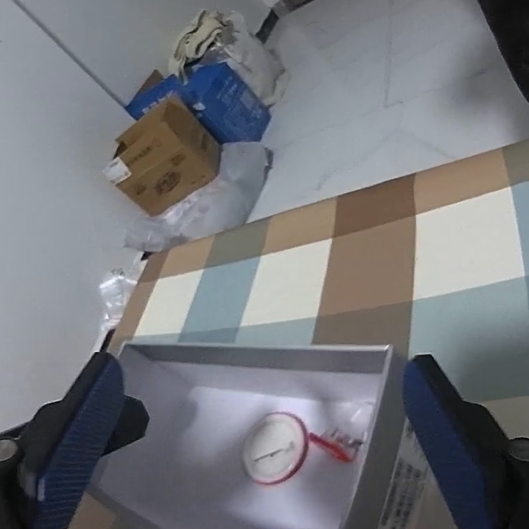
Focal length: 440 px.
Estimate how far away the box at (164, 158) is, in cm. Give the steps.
Real size: about 29.0 cm
Endpoints: (126, 193), (201, 126)
Size in the image = sqrt((201 - 126)^2 + (193 - 126)^2) = 101 px
Distance = focal length * real size / size in the image = 440 * 29.0 / 101 = 126.3 cm
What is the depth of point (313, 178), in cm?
115.1
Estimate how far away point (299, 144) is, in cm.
129.9
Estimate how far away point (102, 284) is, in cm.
115.5
